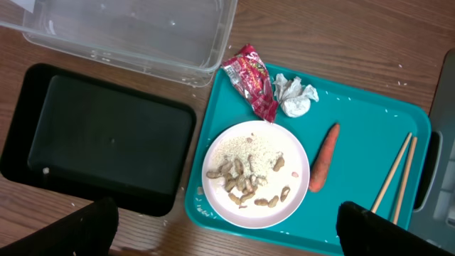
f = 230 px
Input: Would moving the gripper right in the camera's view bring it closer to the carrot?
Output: Yes.
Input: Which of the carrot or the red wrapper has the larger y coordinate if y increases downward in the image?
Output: The carrot.
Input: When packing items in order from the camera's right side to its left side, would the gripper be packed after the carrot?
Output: Yes.
